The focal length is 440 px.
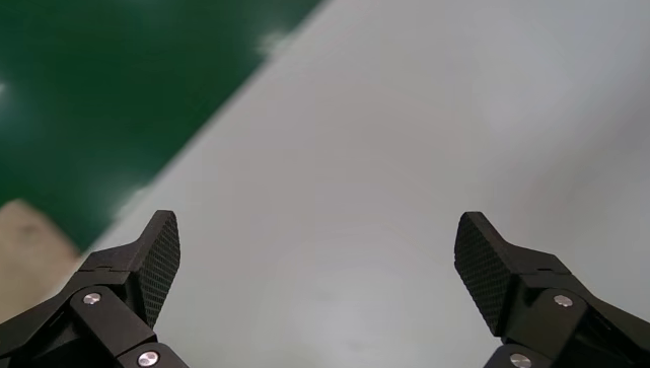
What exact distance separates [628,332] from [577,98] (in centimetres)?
47.4

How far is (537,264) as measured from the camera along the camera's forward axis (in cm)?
12.8

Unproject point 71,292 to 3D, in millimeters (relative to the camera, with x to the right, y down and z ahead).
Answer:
(-64, 27, 105)

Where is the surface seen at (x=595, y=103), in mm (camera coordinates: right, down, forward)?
(295, -87, 508)

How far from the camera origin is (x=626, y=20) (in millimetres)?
552

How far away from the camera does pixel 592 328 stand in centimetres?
10.8

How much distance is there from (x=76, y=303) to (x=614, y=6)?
65.3 cm

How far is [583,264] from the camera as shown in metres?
0.440

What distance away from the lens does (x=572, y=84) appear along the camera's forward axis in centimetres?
51.3

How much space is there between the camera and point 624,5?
55.8 cm

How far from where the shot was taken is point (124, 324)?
92 millimetres

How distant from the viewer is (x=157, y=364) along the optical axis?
0.264ft

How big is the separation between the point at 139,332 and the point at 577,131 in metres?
0.515

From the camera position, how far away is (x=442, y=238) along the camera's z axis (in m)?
0.429

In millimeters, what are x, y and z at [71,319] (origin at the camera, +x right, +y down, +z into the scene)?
(-61, 33, 100)
